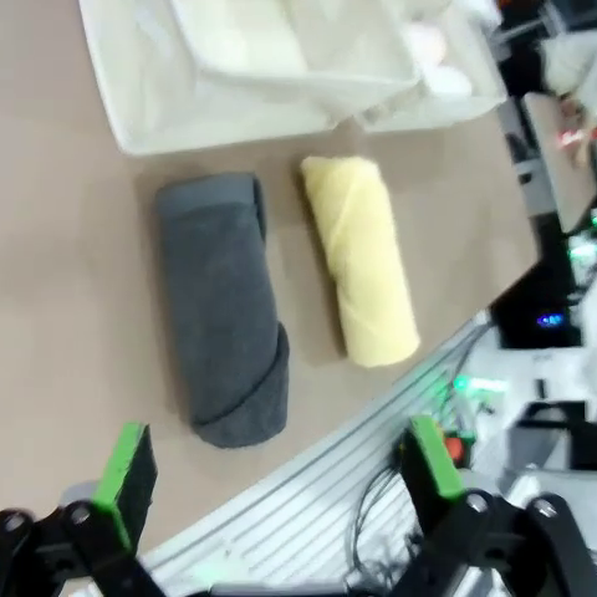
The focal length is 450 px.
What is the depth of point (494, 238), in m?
0.768
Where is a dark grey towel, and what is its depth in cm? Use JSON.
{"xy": [231, 345], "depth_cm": 31.8}
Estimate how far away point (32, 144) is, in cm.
30.0
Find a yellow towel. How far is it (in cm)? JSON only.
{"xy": [345, 187], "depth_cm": 42.5}
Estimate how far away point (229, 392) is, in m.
0.317
